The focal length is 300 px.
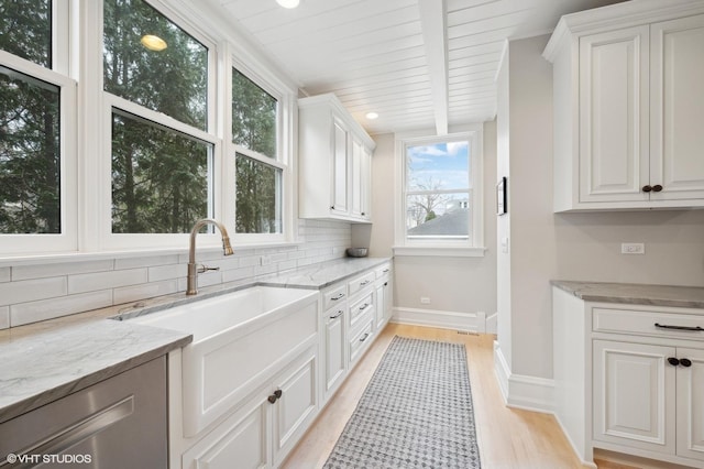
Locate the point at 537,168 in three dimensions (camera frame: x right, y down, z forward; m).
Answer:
(1.33, -0.47, 2.12)

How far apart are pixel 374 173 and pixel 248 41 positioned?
2.38 meters

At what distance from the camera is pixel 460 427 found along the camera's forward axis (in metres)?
1.89

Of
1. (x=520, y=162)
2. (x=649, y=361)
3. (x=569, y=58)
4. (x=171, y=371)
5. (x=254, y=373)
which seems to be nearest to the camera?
(x=171, y=371)

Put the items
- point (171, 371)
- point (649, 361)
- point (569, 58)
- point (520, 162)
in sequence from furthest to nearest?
point (520, 162), point (569, 58), point (649, 361), point (171, 371)

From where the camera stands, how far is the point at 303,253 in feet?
9.75

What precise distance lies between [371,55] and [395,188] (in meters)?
1.98

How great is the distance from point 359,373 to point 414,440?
0.89 m

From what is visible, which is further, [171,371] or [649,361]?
[649,361]

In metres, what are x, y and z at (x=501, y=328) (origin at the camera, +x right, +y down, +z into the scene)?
(1.29, 0.81, 2.56)

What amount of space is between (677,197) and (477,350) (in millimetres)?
2082

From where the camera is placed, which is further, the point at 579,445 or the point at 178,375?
the point at 579,445

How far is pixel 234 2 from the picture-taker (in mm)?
1848

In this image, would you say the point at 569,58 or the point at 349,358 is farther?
the point at 349,358

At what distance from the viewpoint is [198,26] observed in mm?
1876

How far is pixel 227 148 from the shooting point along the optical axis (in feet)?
6.75

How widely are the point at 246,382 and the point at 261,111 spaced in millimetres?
2131

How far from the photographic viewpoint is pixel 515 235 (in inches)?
85.3

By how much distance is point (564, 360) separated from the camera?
6.13 ft

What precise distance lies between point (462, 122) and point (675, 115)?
231 cm

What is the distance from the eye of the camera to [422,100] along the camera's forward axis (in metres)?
3.19

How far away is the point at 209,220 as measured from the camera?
1.59m

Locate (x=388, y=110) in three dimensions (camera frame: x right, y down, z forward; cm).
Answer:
(43, -144, 345)
